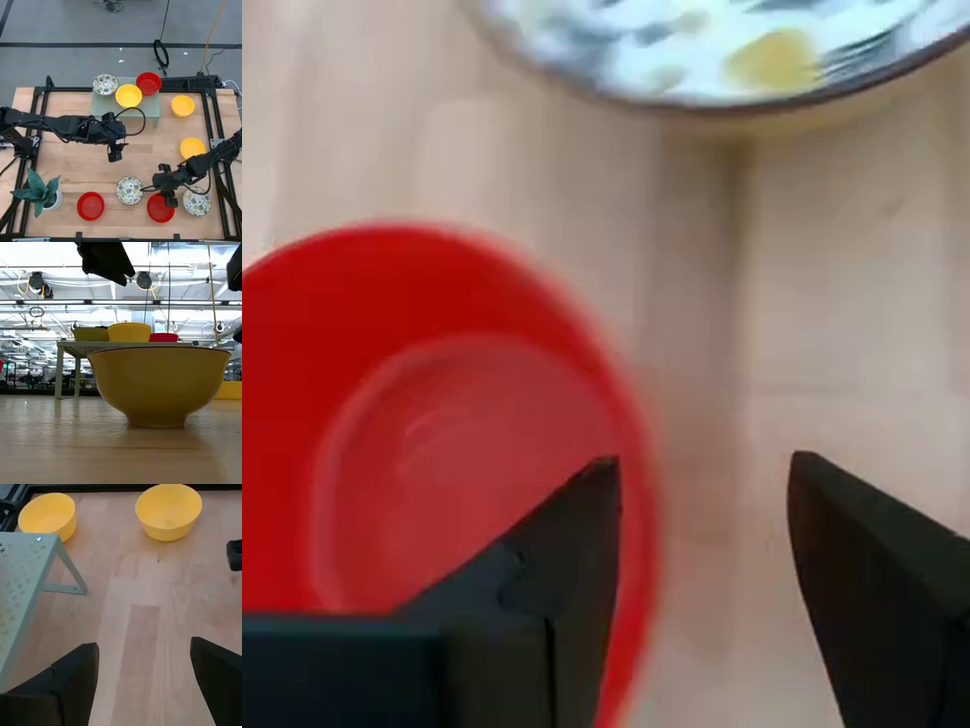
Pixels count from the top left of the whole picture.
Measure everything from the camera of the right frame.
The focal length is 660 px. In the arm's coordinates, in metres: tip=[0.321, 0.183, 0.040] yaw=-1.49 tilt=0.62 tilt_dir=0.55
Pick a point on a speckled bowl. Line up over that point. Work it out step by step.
Speckled bowl: at (714, 43)
Going straight down, the gripper lands at: (738, 483)
Error right in the image ≈ 0.000 m
Error up in the image ≈ 0.100 m
Image right, in the arm's axes = (cos(yaw), sin(yaw)) = (cos(-1.49), sin(-1.49)) = (0.081, -0.997)
Image up, in the arm's axes = (-sin(yaw), cos(yaw)) = (0.997, 0.081)
Move = error right · image right + error up · image up = 0.000 · (0.081, -0.997) + 0.100 · (0.997, 0.081) = (0.100, 0.008) m
Target = tip + move = (0.321, 0.183) + (0.100, 0.008) = (0.421, 0.191) m
Distance to move = √(0.100² + 0.008²) = 0.100 m
Already lined up (within 0.02 m)? 0.100 ≥ 0.02, so no
